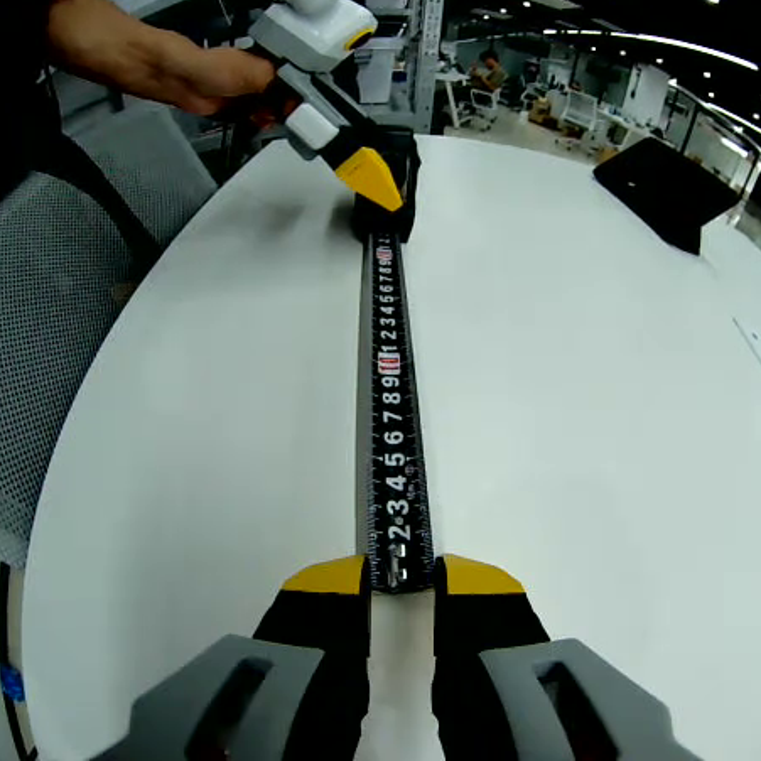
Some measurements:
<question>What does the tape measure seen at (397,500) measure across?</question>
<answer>2.1 cm</answer>
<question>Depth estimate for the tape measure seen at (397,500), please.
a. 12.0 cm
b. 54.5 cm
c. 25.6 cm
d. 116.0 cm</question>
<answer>a</answer>
